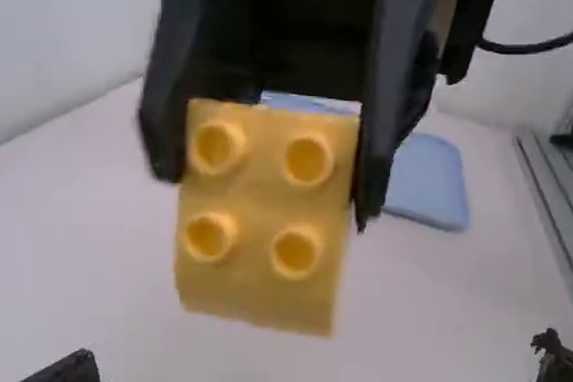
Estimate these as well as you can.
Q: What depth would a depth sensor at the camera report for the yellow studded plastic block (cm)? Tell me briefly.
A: Looks like 7.6 centimetres.
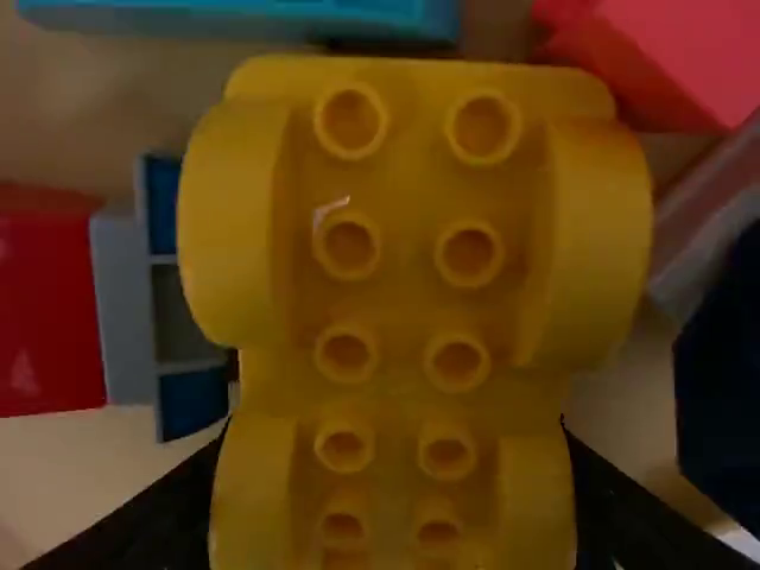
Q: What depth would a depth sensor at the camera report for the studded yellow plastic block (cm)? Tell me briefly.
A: Looks like 6.7 centimetres.
